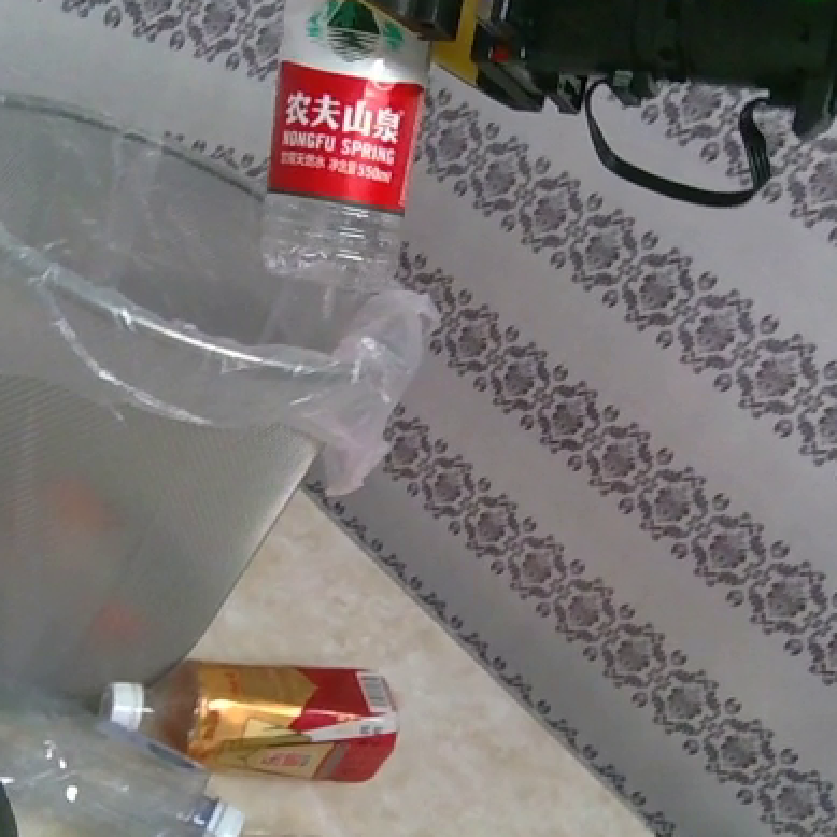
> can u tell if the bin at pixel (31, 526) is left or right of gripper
Left!
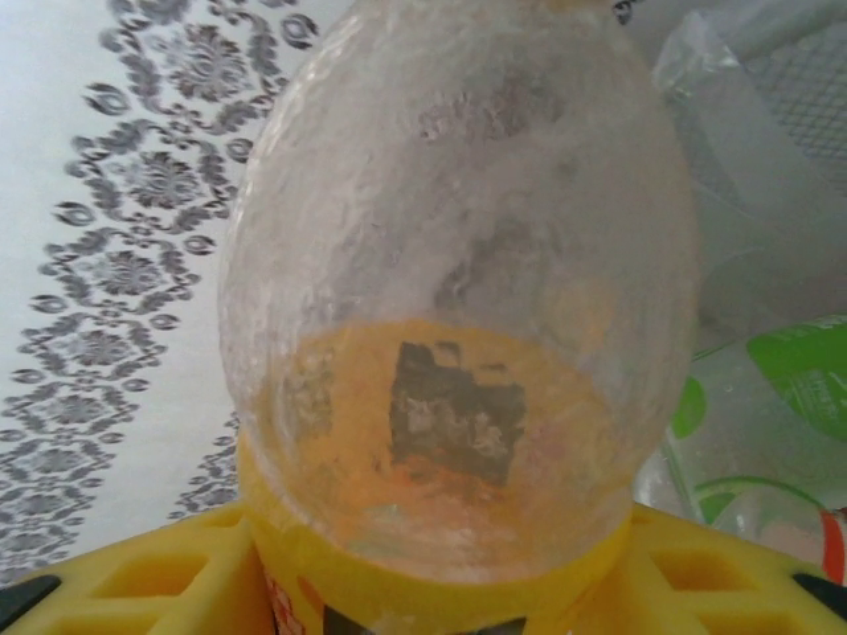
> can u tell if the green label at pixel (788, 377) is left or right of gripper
Right!
